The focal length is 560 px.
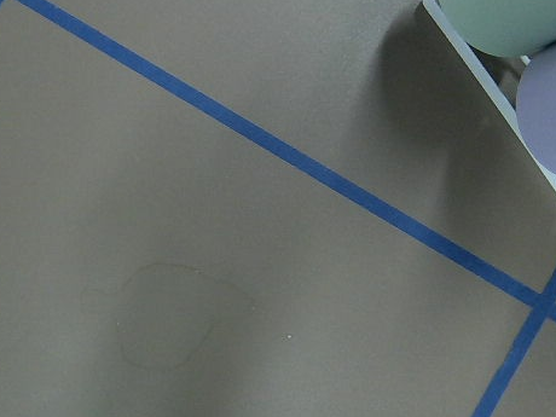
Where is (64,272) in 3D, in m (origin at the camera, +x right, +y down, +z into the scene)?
(-0.134, 0.040, 0.346)

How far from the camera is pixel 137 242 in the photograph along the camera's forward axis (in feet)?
1.142

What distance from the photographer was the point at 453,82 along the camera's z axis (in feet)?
1.165

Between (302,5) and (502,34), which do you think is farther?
(302,5)

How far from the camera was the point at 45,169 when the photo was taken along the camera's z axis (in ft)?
1.140

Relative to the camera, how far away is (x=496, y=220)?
35.4cm

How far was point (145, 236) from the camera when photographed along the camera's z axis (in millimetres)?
348

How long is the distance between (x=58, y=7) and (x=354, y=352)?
289 mm

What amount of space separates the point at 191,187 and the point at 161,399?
131 mm

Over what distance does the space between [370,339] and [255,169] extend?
4.96 inches

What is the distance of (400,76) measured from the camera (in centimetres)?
35.4

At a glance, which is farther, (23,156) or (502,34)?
(23,156)

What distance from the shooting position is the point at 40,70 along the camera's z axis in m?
0.348

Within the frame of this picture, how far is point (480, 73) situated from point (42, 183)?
0.926 ft

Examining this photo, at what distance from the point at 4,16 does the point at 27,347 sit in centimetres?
21.2

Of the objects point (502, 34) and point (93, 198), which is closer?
point (502, 34)

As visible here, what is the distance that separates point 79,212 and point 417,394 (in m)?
0.237

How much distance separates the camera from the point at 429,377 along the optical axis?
35.1 centimetres

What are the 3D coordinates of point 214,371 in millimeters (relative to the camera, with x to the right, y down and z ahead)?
(-39, 100, 348)

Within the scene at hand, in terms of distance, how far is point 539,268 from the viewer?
13.93 inches

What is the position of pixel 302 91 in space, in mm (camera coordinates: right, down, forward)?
(16, -75, 353)
